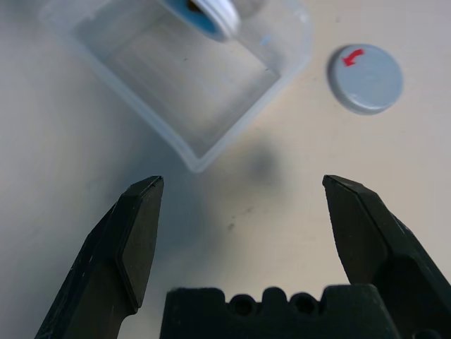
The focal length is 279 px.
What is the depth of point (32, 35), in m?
0.184
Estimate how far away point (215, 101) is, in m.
0.180
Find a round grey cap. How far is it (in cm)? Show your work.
Position in the image: (366, 78)
Endpoints: (365, 44), (365, 114)
Size in the image = 114 - 44 = 70 px
Actual size ≈ 4.9 cm
Distance = focal length * actual size / size in the image = 279 * 4.9 / 70 = 19.5 cm
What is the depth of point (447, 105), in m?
0.199
